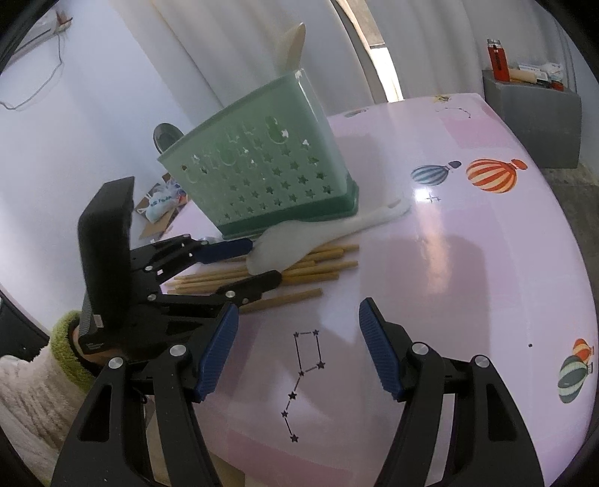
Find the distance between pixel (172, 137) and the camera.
218 mm.

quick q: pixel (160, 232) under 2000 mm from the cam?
Yep.

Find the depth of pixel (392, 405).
96 mm.

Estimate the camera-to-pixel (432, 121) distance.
268 mm.

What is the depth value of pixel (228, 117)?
160 mm.

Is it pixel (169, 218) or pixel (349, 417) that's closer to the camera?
Pixel (349, 417).

